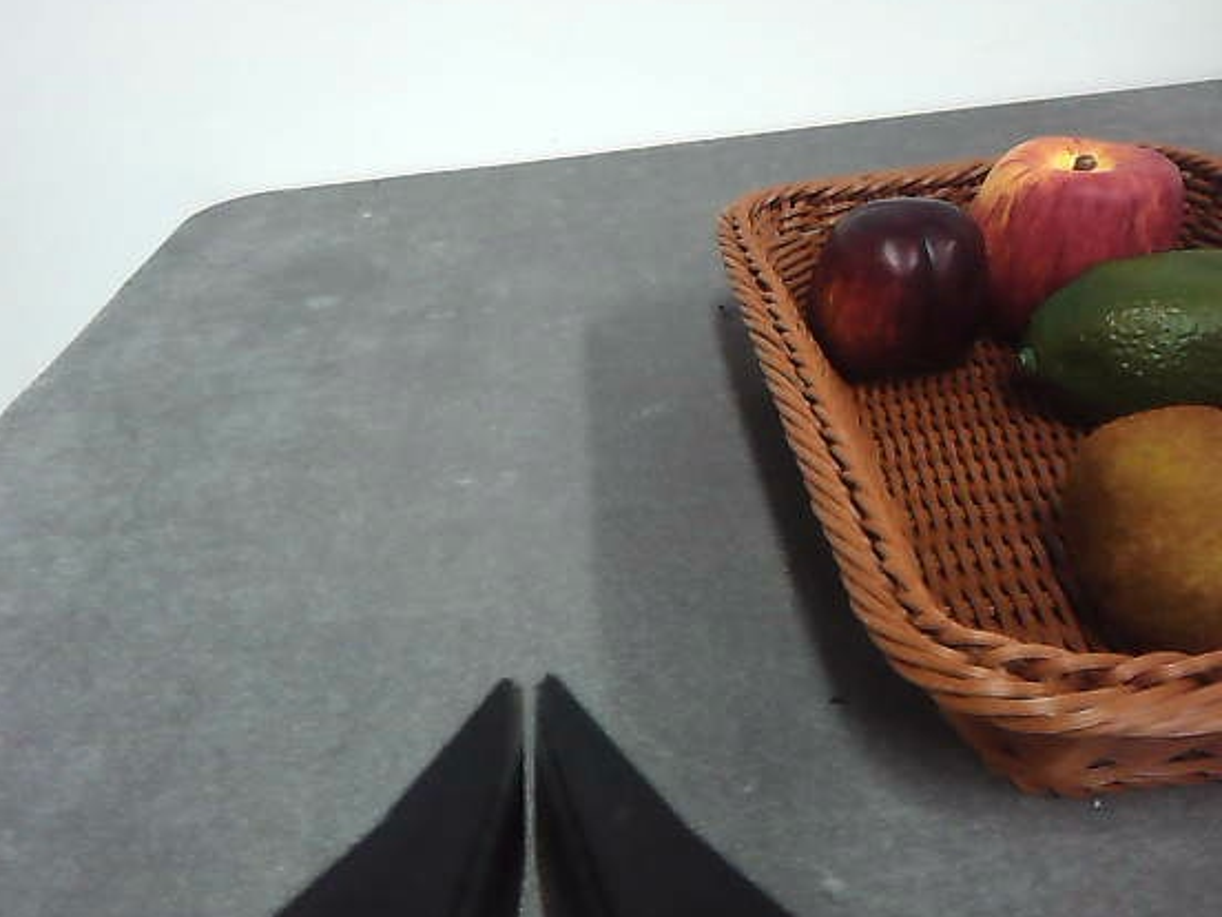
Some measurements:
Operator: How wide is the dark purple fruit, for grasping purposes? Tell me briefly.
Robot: Somewhere near 6.0 cm.
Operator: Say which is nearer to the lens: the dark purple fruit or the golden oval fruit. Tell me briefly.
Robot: The golden oval fruit, by the look of it.
